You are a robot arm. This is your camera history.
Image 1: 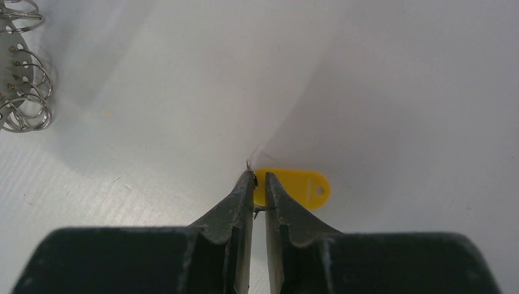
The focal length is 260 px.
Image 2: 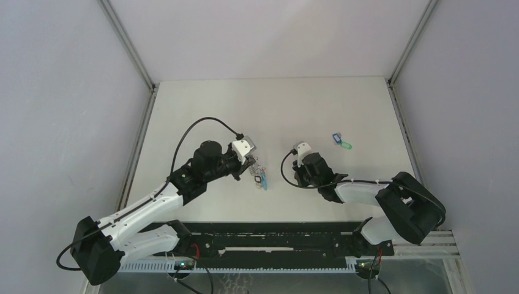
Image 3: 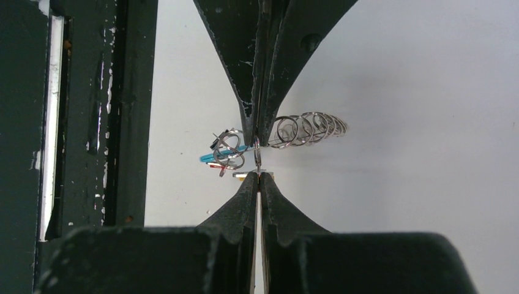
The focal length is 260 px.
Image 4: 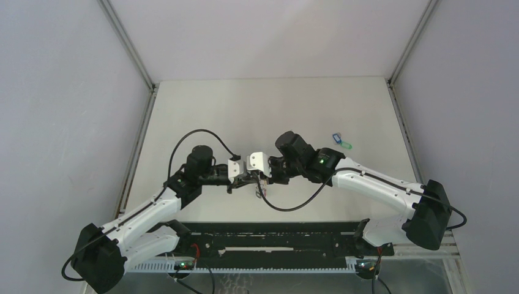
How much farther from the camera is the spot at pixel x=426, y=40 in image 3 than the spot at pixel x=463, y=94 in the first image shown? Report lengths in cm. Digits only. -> 20.9
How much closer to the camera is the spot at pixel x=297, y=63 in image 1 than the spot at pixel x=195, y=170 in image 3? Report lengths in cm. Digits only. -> 14.5
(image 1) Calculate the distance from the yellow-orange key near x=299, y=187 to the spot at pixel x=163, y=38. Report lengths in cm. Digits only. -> 12.1
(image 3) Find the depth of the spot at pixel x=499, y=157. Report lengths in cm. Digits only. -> 39.5
